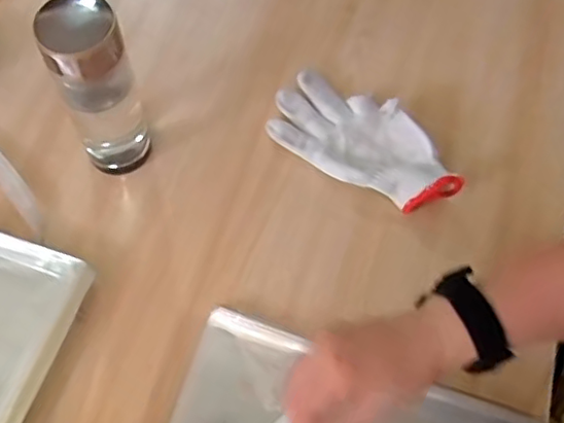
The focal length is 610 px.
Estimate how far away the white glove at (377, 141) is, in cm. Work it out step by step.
Opposite edges: (276, 95), (463, 186)
Physical size ~ 20.4 cm
Size in the image = sqrt((463 - 276)**2 + (186 - 95)**2) = 208 px
Distance = focal length * physical size / size in the image = 610 * 20.4 / 208 = 59.8 cm
